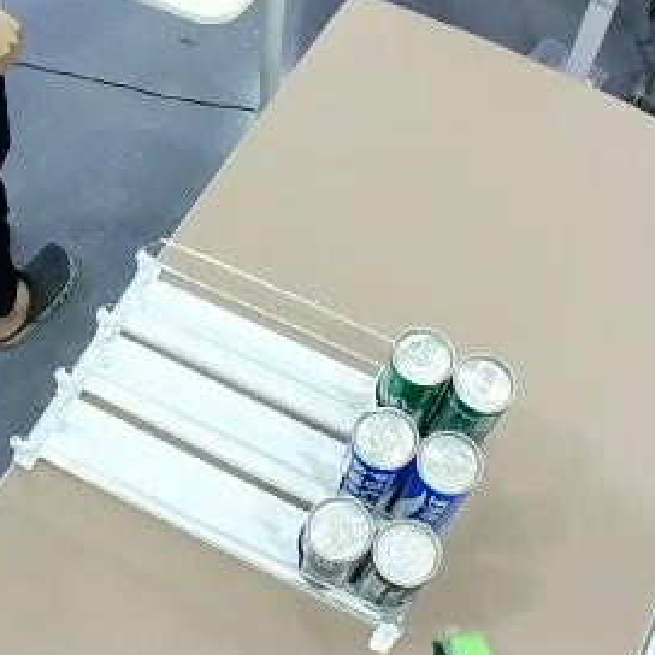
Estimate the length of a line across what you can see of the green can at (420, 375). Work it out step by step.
Physical span ≈ 5.0 cm
Edge pixels: (388, 362), (446, 387)
Span in the image = √((446 − 388)² + (387 − 362)²) = 63 px
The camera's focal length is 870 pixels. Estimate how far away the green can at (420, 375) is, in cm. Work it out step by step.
Depth = focal length × physical span ÷ span in the image = 870 × 5.0 ÷ 63 = 69.0 cm
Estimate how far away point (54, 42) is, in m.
2.263
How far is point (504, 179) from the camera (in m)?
0.921
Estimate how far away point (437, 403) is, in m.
0.703
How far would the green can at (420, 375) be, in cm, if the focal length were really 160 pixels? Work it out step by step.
Depth = focal length × physical span ÷ span in the image = 160 × 5.0 ÷ 63 = 12.7 cm
